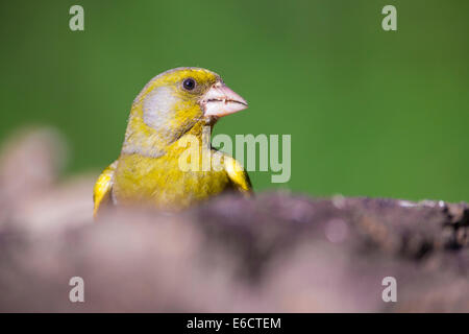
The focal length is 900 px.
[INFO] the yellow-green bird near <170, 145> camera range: 12 inches
